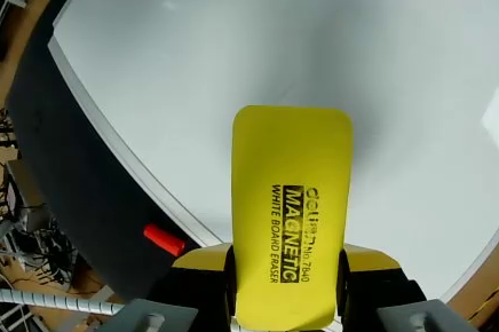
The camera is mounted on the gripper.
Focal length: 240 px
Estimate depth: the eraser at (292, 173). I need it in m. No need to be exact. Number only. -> 0.09
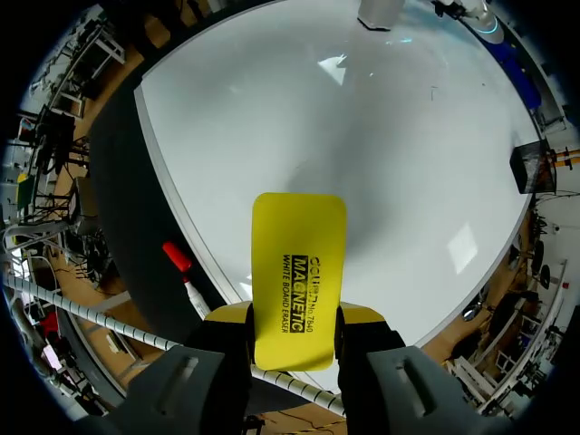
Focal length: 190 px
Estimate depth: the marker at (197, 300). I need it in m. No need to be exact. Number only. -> 0.18
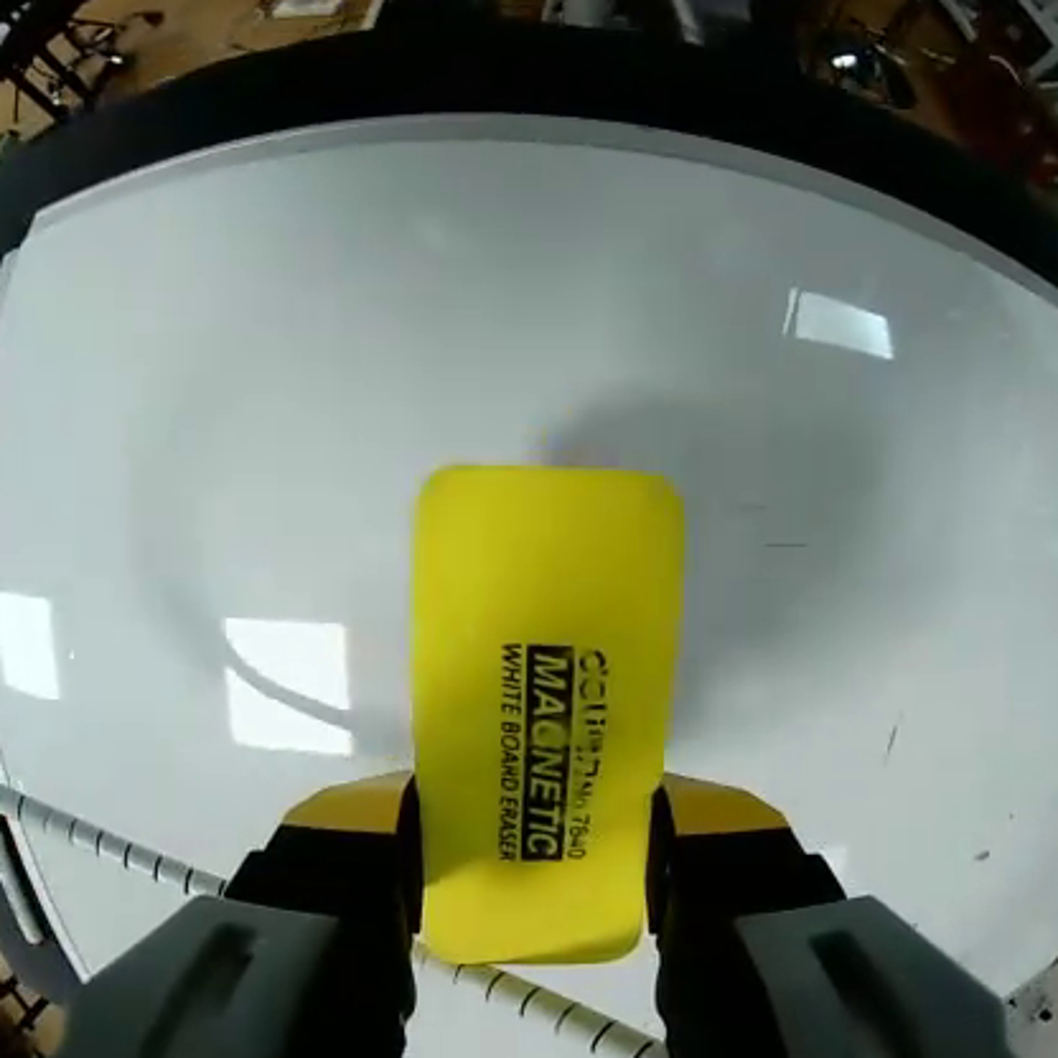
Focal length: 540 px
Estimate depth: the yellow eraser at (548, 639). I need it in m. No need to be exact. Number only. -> 0.09
